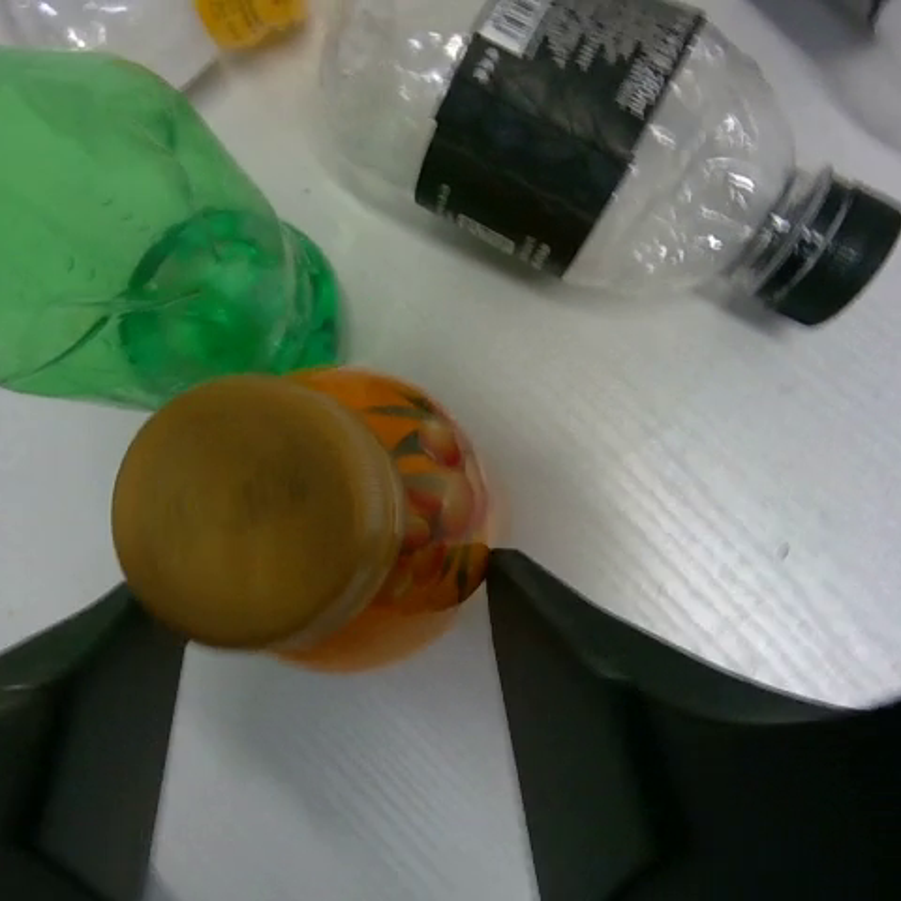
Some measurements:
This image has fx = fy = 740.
Q1. Suppose the image is rotated so its right edge becomes the top edge. Would the cap at (259,502) be below or above the green bottle at (81,243)?
A1. above

Q2. In the picture, if the green bottle at (81,243) slid a little to the right, would the sideways gap between the green bottle at (81,243) and the cap at (259,502) widen?
A2. no

